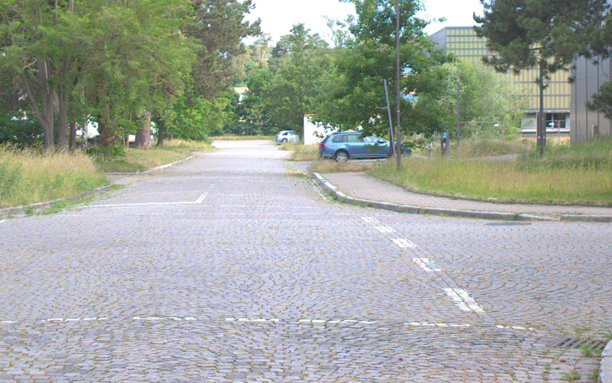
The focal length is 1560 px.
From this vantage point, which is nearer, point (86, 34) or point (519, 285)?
point (519, 285)

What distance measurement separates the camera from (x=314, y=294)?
1410 centimetres

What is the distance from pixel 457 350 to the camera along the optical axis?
11.1 metres

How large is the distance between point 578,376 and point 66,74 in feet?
166

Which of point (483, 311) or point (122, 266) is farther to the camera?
point (122, 266)

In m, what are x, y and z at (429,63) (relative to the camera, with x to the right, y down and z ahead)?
(4.20, -4.33, 53.31)

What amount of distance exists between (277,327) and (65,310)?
1957 mm

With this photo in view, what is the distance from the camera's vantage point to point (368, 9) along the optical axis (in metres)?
54.6

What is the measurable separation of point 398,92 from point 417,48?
5.33ft

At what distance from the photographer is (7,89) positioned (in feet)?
203

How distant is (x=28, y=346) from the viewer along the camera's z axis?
10.9 meters

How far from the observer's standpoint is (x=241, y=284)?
48.6 ft

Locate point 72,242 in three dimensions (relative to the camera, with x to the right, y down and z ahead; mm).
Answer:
(-3088, 669, 20668)

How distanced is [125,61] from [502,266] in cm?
3965

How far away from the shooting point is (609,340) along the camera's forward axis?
39.6 ft

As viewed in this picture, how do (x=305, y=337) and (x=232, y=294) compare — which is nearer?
(x=305, y=337)

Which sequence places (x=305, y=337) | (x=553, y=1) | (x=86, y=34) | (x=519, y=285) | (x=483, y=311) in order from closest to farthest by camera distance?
(x=305, y=337), (x=483, y=311), (x=519, y=285), (x=553, y=1), (x=86, y=34)

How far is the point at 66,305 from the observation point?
1311 centimetres

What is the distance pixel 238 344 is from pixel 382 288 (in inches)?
146

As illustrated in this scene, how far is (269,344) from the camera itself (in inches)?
436

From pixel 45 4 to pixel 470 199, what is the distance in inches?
1217

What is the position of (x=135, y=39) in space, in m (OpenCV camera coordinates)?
(-6.04, -5.34, 55.25)

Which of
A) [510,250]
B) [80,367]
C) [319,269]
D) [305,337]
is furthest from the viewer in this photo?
[510,250]
